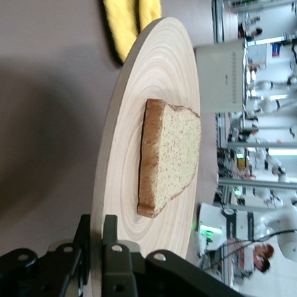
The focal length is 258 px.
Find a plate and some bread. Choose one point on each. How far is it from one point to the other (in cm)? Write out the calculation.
Plate: pixel (158, 66), depth ≈ 23.9 cm
Bread: pixel (169, 157), depth ≈ 26.3 cm
Offset across the image ≈ 8.7 cm
Depth offset = 26.3 - 23.9 = 2.4 cm
Straight-line distance = sqrt(offset across the image^2 + depth offset^2) = sqrt(8.7^2 + 2.4^2) = 9.0 cm
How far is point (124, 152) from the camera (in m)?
0.209
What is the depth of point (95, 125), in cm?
36.4
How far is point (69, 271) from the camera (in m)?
0.098
